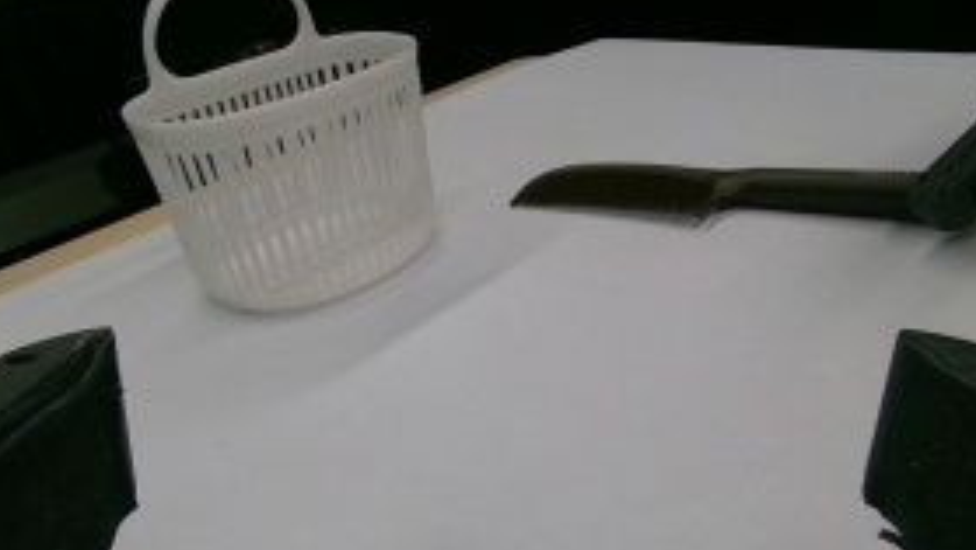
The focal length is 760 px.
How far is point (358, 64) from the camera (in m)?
0.394
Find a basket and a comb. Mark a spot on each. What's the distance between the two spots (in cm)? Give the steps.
Basket: pixel (288, 180), depth ≈ 31.9 cm
Comb: pixel (683, 194), depth ≈ 38.3 cm
Difference in the image plane ≈ 18.6 cm
Depth difference = 38.3 − 31.9 = 6.4 cm
Straight-line distance = √(difference in the image plane² + depth difference²) = √(18.6² + 6.4²) = 19.7 cm
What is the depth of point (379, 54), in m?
0.382
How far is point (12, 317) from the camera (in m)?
0.395
